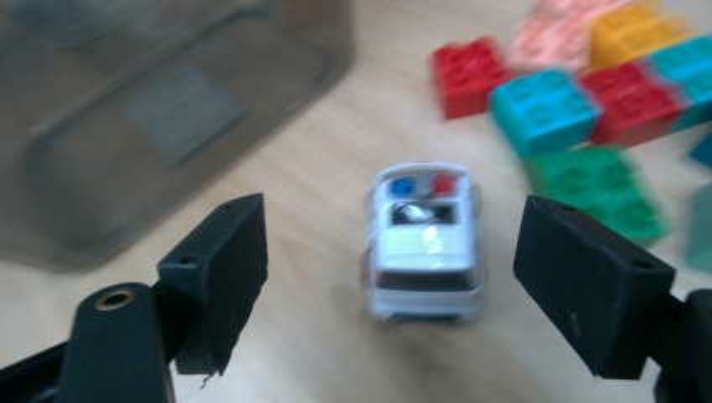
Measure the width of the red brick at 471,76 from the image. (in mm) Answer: Roughly 34 mm.
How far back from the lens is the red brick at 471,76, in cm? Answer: Roughly 17 cm.
